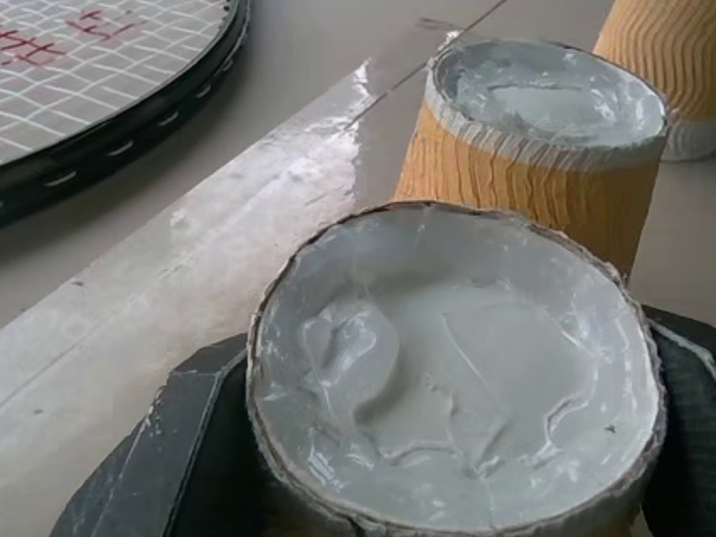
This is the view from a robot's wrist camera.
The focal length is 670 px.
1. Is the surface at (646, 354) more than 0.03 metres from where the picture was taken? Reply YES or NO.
YES
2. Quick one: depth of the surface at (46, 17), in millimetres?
approximately 347 millimetres
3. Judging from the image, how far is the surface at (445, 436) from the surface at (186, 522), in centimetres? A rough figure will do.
approximately 3 centimetres
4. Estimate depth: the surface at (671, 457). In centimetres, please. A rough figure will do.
approximately 8 centimetres
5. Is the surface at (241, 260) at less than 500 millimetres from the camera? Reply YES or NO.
YES
